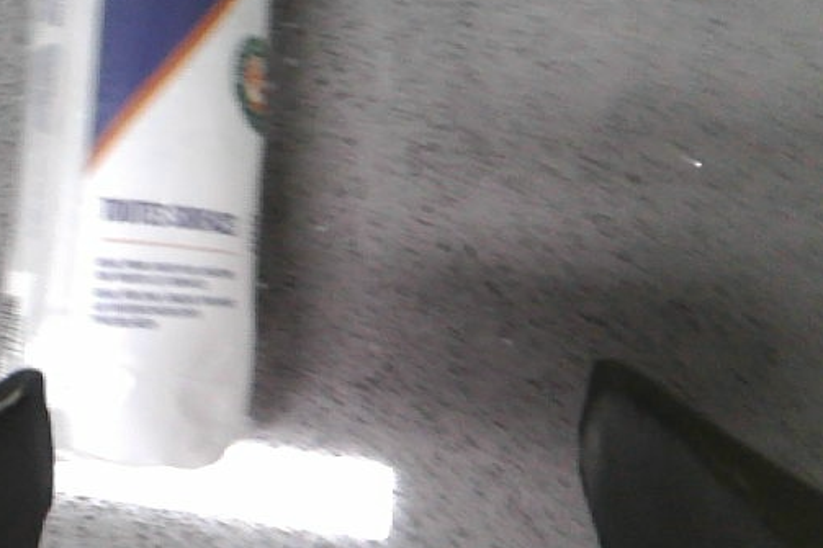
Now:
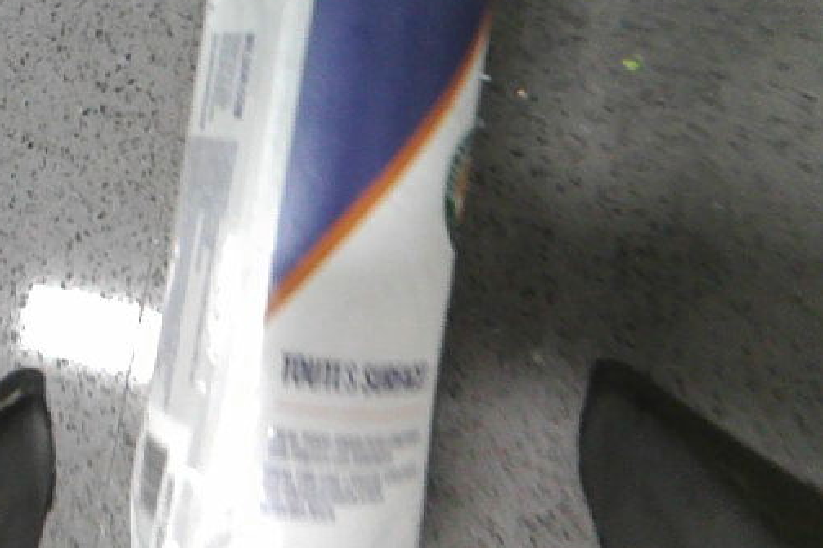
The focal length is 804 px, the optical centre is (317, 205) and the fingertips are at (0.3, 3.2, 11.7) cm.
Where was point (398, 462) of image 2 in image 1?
[215, 291]
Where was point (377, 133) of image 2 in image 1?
[165, 26]
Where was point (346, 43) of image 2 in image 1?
out of view
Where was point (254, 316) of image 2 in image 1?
[74, 169]
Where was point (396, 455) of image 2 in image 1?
[213, 285]
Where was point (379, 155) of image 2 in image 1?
[169, 42]
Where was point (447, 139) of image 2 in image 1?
[231, 35]
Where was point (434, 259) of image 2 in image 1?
[231, 130]
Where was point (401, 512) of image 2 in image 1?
[223, 335]
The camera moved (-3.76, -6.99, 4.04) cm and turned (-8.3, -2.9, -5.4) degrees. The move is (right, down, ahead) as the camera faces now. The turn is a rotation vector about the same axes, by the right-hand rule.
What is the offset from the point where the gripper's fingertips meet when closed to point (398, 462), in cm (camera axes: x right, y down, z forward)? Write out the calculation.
Match in image 1: (215, 291)
Lens distortion: small
Corrected for the turn = (215, 291) rotated by (8.3, 2.9, 5.4) degrees = (254, 166)
Parallax in y = 166 - 462 = -296 px
Pixels from centre = 166 - 205 = -39 px
Depth = (focal length * move down - pixels from centre * move ahead) / parallax = (804 * (-6.99) - (-39) * 4.04) / (-296) = (-5619.96 - (-157.56)) / (-296) = -5462.4 / (-296) = 18.5 cm
Right of the camera = (x - centre x) * depth / focal length = (398 - 317) * 18.5 / 804 = 1.9 cm
Down from the camera = (y - centre y) * depth / focal length = (462 - 205) * 18.5 / 804 = 5.9 cm
Offset = (right, down, depth) - fingertips = (1.9, 5.9, 18.5) - (0.3, 3.2, 11.7) = (1.6, 2.7, 6.8) cm
Would the fingertips close on that exact spot? no
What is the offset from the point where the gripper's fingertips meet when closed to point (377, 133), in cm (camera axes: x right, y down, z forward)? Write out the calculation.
Match in image 1: (165, 26)
Lens distortion: small
Corrected for the turn = (165, 26) rotated by (8.3, 2.9, 5.4) degrees = (225, -111)
Parallax in y = -111 - 133 = -244 px
Pixels from centre = -111 - 205 = -316 px
Depth = (focal length * move down - pixels from centre * move ahead) / parallax = (804 * (-6.99) - (-316) * 4.04) / (-244) = (-5619.96 - (-1276.64)) / (-244) = -4343.32 / (-244) = 17.8 cm
Right of the camera = (x - centre x) * depth / focal length = (377 - 317) * 17.8 / 804 = 1.3 cm
Down from the camera = (y - centre y) * depth / focal length = (133 - 205) * 17.8 / 804 = -1.6 cm
Offset = (right, down, depth) - fingertips = (1.3, -1.6, 17.8) - (0.3, 3.2, 11.7) = (1.0, -4.8, 6.1) cm
Would the fingertips close on that exact spot? no
